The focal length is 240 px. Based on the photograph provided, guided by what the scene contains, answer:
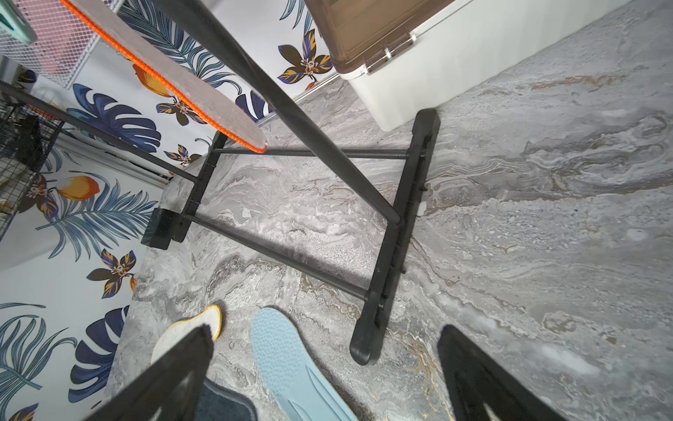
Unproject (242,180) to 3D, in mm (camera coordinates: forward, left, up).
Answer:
(564, 201, 57)

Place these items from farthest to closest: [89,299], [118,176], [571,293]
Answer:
1. [118,176]
2. [89,299]
3. [571,293]

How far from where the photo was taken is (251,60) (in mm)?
107

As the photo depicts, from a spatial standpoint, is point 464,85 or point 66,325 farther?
point 66,325

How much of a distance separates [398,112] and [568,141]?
0.609ft

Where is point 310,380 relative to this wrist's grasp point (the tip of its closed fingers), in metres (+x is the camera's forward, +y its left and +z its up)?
(0.212, 0.021, -0.161)

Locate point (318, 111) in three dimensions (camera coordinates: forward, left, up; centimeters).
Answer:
(49.3, 1.6, 18.6)

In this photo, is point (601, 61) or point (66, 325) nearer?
point (601, 61)

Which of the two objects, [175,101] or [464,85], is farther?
[175,101]

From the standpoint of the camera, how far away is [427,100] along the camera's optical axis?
32.2cm

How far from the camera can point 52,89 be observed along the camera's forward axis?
55.9cm

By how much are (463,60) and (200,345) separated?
1.150 ft

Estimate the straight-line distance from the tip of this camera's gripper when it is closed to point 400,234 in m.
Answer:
0.21

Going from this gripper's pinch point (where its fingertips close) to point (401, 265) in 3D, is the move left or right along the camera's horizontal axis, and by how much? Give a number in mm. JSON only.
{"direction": "right", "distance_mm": 92}

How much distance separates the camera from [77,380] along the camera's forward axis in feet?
1.95

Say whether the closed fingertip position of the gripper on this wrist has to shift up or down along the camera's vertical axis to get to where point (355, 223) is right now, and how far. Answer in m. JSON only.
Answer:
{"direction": "up", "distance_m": 0.027}

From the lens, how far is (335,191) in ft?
1.30

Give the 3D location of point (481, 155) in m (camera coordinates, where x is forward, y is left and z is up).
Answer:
(0.288, -0.190, 0.058)

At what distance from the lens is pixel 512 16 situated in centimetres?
24.2

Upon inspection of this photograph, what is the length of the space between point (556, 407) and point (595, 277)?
4.17 inches

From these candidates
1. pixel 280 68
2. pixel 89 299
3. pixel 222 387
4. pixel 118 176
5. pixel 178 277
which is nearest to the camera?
pixel 222 387

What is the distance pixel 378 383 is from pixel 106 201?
900mm

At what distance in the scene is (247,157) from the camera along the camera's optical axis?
1.930 ft

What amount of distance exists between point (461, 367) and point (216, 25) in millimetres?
154

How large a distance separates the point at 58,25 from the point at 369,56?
42.6 centimetres

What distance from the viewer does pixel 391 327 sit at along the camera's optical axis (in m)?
0.28

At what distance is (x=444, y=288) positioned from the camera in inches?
10.30
